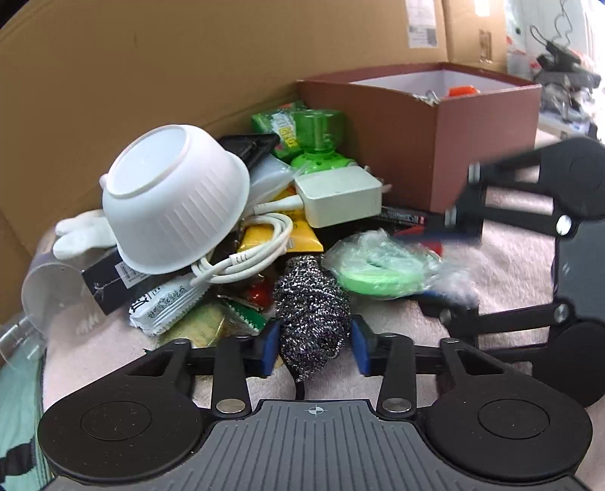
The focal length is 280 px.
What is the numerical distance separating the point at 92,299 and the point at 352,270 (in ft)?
0.733

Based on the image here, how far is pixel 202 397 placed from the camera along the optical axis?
14.6 cm

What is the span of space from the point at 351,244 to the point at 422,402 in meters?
0.102

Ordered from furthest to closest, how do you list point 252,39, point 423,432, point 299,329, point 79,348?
point 252,39 → point 79,348 → point 299,329 → point 423,432

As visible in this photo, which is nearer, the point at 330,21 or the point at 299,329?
the point at 299,329

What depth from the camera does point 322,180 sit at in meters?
0.193

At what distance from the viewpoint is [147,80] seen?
7.46 inches

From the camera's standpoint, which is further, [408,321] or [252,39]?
[252,39]

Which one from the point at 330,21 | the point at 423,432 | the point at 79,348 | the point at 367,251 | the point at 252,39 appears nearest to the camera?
the point at 423,432

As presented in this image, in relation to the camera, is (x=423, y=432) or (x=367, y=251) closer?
(x=423, y=432)

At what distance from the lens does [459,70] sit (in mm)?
335

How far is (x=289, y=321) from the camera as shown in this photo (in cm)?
13.0

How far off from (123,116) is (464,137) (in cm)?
29.8

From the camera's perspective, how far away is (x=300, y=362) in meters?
0.123

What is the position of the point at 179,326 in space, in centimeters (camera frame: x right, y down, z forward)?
(-8.9, 4.6, 16.8)

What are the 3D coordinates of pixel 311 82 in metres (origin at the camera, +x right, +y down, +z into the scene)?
(-0.003, -0.178, 0.247)

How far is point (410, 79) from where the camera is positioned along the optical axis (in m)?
0.342

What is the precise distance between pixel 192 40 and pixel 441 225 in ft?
0.878

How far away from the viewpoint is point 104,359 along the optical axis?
0.180 meters

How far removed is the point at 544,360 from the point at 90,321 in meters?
0.335

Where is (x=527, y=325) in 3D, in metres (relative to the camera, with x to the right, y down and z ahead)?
(0.091, 0.029, 0.092)

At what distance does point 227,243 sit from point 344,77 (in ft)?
0.859

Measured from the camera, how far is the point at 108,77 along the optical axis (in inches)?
6.51
